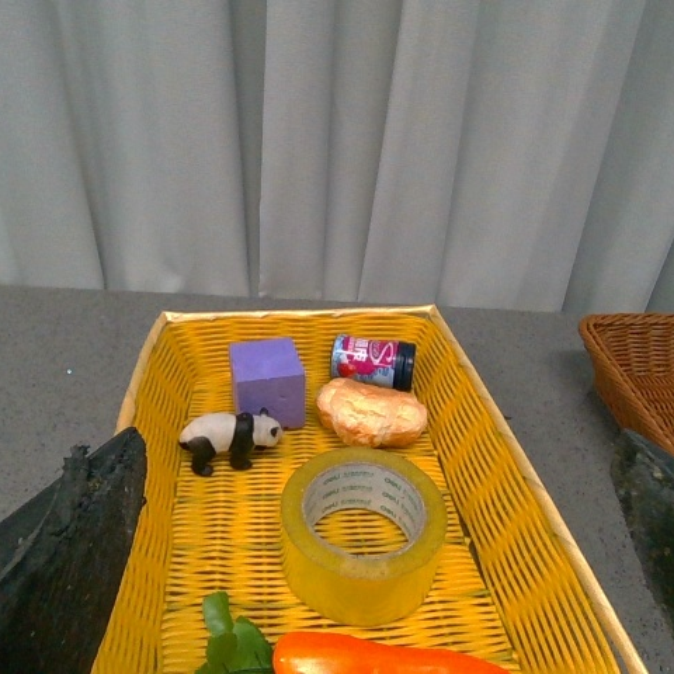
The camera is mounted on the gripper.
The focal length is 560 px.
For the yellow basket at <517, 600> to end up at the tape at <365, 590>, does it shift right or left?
Left
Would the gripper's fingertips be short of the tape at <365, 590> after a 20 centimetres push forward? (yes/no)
No
